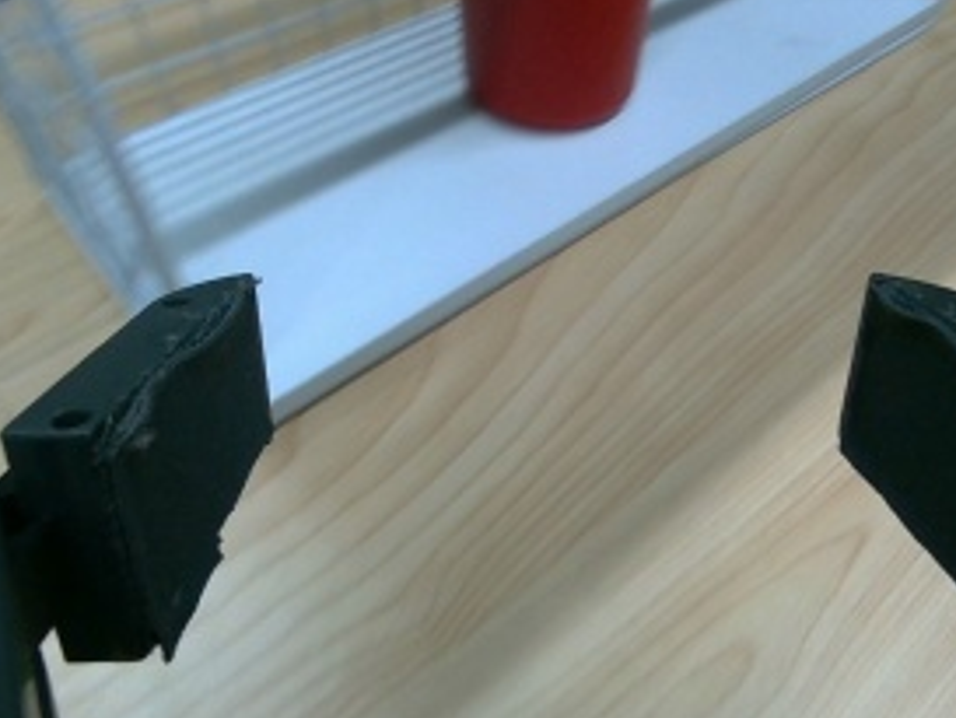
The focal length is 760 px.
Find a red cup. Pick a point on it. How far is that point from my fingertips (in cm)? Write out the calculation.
Where the fingertips would meet: at (538, 307), depth ~ 10.8 cm
Red cup: at (558, 19), depth ~ 26.7 cm
Ahead = object depth - fingertip depth = 26.7 - 10.8 = 15.9 cm
Right of the fingertips ~ 1.4 cm
Down from the fingertips ~ -10.9 cm
Straight-line distance = sqrt(ahead**2 + right**2 + down**2) = sqrt(15.9**2 + 1.4**2 + (-10.9)**2) = 19.3 cm
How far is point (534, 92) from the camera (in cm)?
29.4
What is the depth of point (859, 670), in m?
0.189
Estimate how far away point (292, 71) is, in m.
0.342
